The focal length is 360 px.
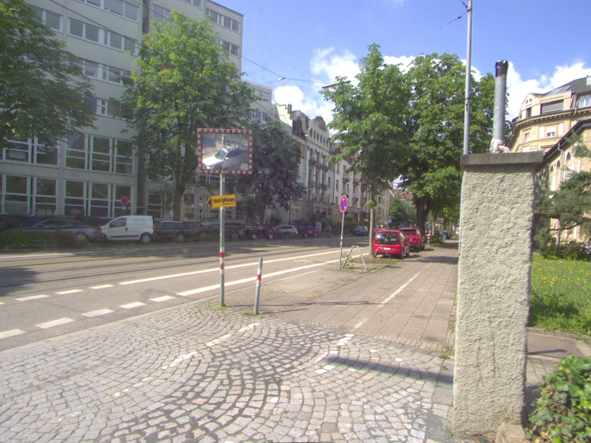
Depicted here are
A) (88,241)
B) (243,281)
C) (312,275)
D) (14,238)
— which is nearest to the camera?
(243,281)

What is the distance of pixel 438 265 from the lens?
50.0 feet

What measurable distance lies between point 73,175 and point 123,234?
36.8 ft

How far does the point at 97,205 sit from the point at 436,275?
92.7 feet

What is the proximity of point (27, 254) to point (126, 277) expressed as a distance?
290 inches

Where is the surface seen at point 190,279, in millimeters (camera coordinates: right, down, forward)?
(-2803, 1484, 9632)

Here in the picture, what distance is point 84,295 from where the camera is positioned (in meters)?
7.19

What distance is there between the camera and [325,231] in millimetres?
55430

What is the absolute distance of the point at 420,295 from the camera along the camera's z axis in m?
8.03

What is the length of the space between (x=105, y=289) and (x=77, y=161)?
30.7 metres

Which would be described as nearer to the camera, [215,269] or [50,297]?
[50,297]

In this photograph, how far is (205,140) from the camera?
623 centimetres

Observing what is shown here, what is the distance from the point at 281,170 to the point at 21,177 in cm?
2145

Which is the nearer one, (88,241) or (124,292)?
(124,292)

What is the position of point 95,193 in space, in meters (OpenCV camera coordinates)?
(-18.78, -2.46, 34.16)

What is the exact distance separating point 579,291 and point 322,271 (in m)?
7.19

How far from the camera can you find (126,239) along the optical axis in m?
22.1

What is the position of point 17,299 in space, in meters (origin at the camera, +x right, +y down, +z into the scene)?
(-5.00, 1.35, 6.52)

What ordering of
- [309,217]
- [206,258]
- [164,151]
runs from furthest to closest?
[309,217]
[164,151]
[206,258]

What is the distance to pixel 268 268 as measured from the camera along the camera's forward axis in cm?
1284

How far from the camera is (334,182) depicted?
248 feet

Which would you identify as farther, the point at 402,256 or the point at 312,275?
the point at 402,256

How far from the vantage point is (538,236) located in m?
2.38
